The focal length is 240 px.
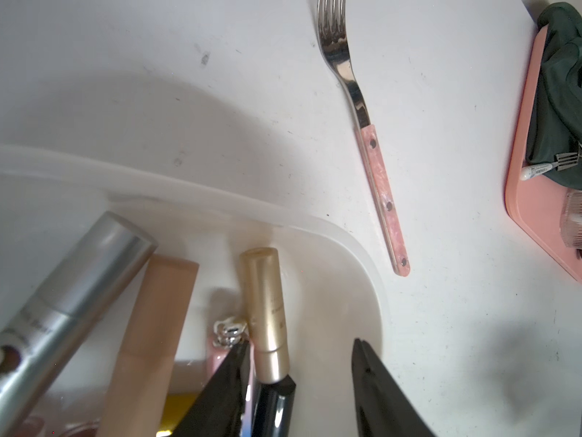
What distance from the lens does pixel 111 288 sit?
9.8cm

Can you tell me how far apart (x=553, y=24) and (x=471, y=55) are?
0.576 feet

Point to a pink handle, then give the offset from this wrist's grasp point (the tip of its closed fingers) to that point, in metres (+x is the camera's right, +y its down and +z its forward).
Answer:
(379, 181), offset (0.060, -0.074, 0.080)

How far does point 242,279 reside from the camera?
13.9 centimetres

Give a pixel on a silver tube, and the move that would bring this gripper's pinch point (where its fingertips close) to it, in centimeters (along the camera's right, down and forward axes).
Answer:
(70,303), offset (-8.4, -2.0, -0.4)

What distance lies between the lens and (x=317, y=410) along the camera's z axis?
129mm

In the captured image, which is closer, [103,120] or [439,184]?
[103,120]

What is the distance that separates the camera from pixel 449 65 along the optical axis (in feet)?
0.74

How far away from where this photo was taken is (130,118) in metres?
0.11

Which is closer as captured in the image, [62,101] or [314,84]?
[62,101]

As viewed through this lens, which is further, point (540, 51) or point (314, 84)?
point (540, 51)

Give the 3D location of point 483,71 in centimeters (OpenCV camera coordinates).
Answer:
(21.3, -15.2, 25.7)

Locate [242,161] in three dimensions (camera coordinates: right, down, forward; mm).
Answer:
(-27, -30, 138)

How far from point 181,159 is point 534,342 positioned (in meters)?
0.51

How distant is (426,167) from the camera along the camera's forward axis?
21.5cm

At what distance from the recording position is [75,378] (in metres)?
0.11

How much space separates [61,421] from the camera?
0.351 feet

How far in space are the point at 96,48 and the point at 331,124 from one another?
0.412 feet

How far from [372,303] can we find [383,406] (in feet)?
0.14

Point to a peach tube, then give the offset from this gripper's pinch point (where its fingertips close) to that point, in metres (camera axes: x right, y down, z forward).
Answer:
(154,321), offset (-0.059, -0.010, 0.006)
